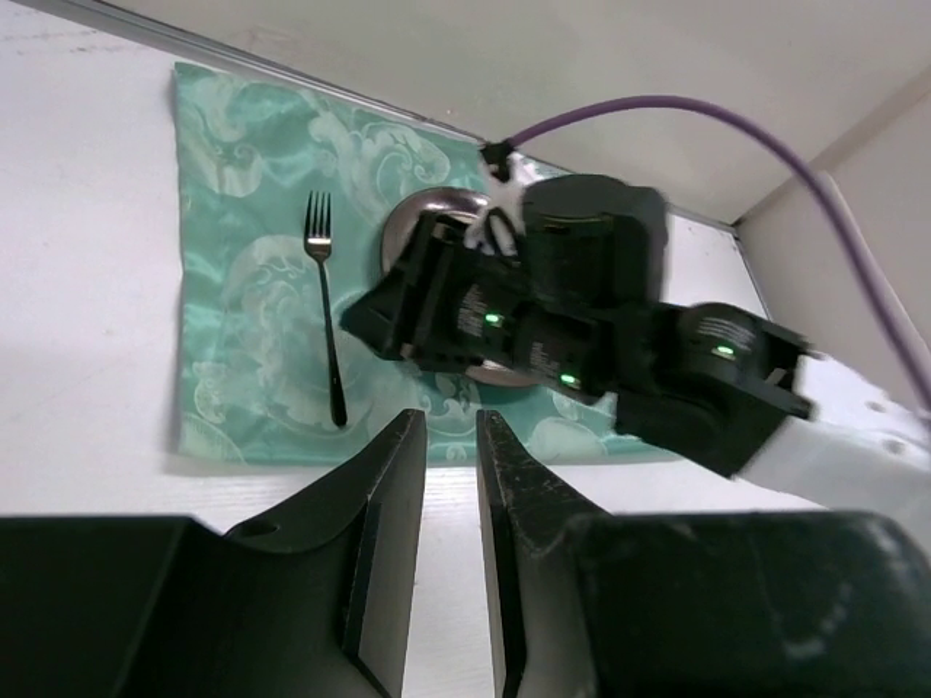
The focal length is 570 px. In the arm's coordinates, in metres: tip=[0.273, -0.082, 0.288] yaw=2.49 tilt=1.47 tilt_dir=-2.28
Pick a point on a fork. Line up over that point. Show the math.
Fork: at (317, 240)
Going straight down, the gripper lands at: (249, 589)
Error right in the picture ≈ 0.000 m
Error up in the picture ≈ 0.283 m
Picture right, in the arm's axes = (cos(yaw), sin(yaw)) = (cos(2.49), sin(2.49)) = (-0.795, 0.606)
Picture up, in the arm's axes = (-sin(yaw), cos(yaw)) = (-0.606, -0.795)
Move = error right * picture right + error up * picture up = 0.000 * (-0.795, 0.606) + 0.283 * (-0.606, -0.795) = (-0.171, -0.225) m
Goal = tip + move = (0.273, -0.082) + (-0.171, -0.225) = (0.102, -0.307) m
Length of the move = sqrt((-0.171)^2 + (-0.225)^2) = 0.283 m
Lined up before moving (within 0.02 m)? 0.283 >= 0.02, so no
